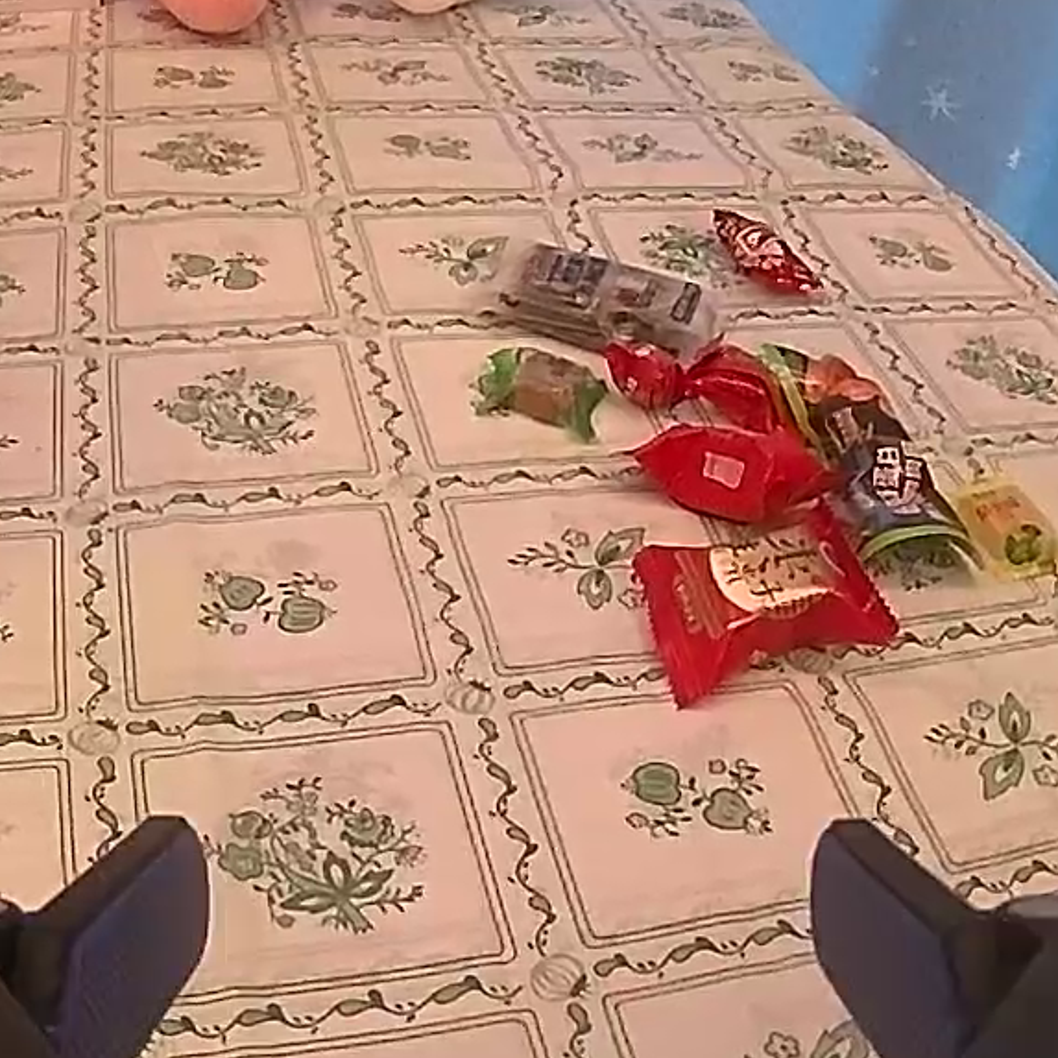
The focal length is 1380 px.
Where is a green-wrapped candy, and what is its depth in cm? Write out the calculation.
Pixel: (540, 390)
Opposite edges: (478, 371), (601, 407)
Size in the image = √((601 - 478)² + (407 - 371)²) = 128 px
Real size ≈ 4.5 cm
Depth = focal length · real size / size in the image = 1380 · 4.5 / 128 = 48.5 cm
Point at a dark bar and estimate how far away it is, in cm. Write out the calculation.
Pixel: (601, 288)
Opposite edges: (492, 274), (716, 333)
Size in the image = √((716 - 492)² + (333 - 274)²) = 232 px
Real size ≈ 8.5 cm
Depth = focal length · real size / size in the image = 1380 · 8.5 / 232 = 50.6 cm
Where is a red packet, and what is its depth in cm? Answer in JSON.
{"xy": [761, 608], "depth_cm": 37.7}
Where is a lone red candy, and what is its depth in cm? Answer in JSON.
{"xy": [761, 252], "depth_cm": 55.2}
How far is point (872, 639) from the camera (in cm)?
38.9
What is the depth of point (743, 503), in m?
0.425
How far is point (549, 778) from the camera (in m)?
0.355
